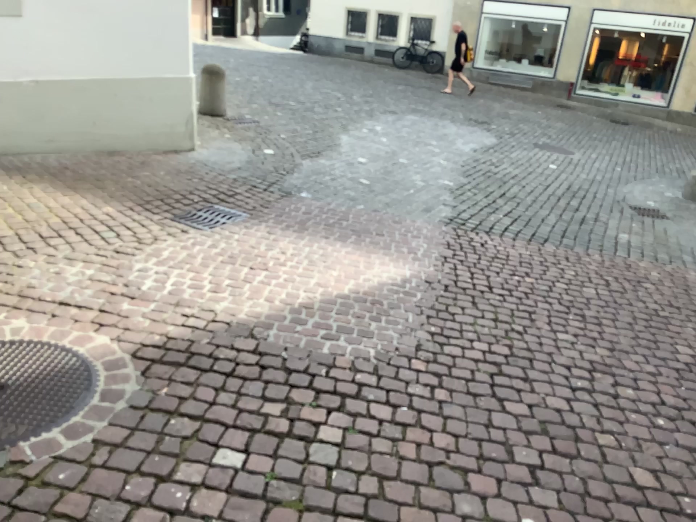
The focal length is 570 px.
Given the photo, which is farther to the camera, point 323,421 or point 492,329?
point 492,329

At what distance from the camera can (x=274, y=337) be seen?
279 cm

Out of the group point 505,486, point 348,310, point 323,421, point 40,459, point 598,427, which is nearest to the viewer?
point 40,459

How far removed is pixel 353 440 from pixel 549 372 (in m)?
1.21

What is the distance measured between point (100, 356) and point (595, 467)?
6.73 ft

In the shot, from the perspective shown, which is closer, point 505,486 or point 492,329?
point 505,486

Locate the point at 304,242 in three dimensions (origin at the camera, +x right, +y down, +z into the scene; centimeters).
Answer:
(-28, -14, 414)

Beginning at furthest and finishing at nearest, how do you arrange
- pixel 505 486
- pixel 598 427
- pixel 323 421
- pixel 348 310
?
pixel 348 310, pixel 598 427, pixel 323 421, pixel 505 486

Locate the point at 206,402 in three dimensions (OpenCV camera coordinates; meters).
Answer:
(-0.53, 0.55, 2.23)

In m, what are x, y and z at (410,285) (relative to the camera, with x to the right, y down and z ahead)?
(0.44, 0.16, 3.68)

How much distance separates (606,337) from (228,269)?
2.28 meters

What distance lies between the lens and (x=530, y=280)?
13.3ft

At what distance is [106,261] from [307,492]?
2104 mm

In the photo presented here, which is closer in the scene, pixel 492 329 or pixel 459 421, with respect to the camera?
pixel 459 421

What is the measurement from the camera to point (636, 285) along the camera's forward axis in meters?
4.24

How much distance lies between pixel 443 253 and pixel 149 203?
2314 mm

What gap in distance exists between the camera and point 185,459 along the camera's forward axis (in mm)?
1920

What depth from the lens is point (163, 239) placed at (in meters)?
3.80

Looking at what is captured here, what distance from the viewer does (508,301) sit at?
3.63m

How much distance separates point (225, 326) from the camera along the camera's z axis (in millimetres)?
2822

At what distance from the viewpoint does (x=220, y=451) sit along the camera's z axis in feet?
6.50

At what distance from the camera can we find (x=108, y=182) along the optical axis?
4855 mm

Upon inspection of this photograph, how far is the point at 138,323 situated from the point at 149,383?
52 cm
